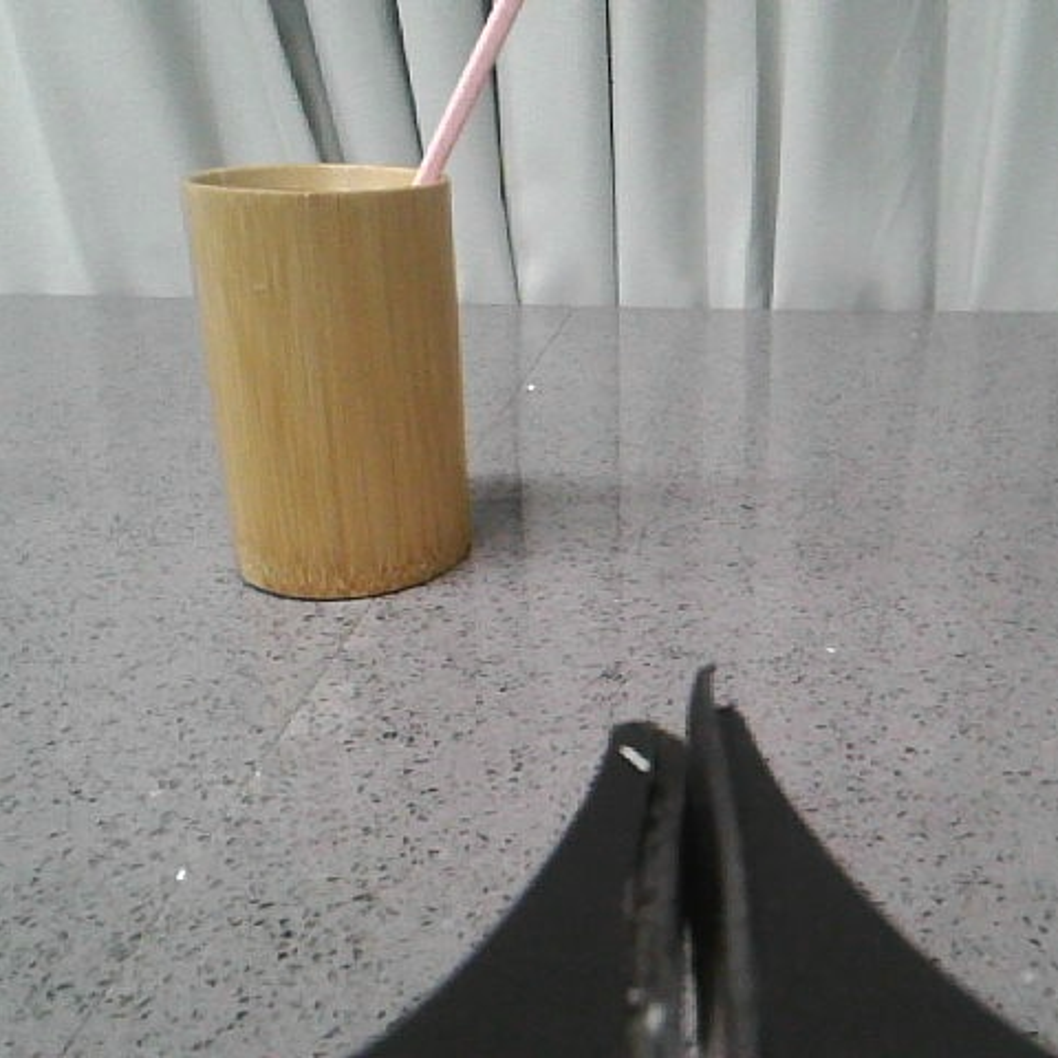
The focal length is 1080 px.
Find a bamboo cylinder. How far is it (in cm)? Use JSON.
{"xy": [331, 375], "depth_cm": 33.2}
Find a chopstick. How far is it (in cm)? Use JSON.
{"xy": [472, 84], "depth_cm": 34.9}
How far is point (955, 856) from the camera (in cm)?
24.6
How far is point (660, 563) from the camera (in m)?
0.387
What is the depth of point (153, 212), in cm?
77.0
